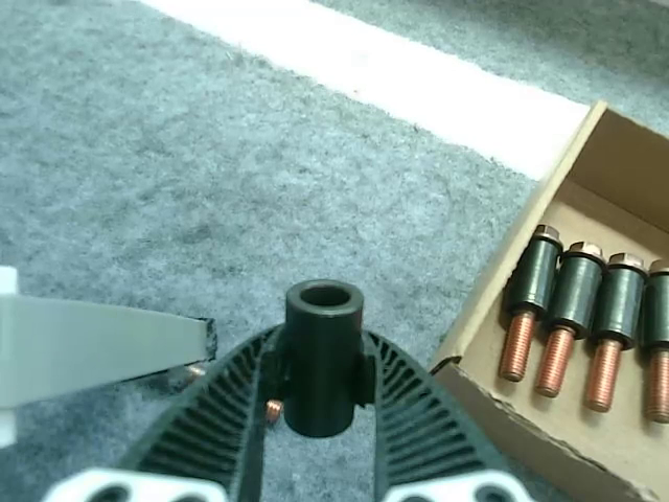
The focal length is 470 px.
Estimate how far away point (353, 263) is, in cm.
22.3
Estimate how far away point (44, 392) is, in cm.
10.4
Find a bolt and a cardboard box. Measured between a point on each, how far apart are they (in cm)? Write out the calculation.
Bolt: pixel (530, 284), depth ~ 20.9 cm
Cardboard box: pixel (604, 194), depth ~ 25.5 cm
Difference across the image ~ 7.4 cm
Depth difference = 25.5 - 20.9 = 4.6 cm
Total distance = sqrt(difference across the image**2 + depth difference**2) = sqrt(7.4**2 + 4.6**2) = 8.7 cm
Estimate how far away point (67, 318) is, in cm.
11.0
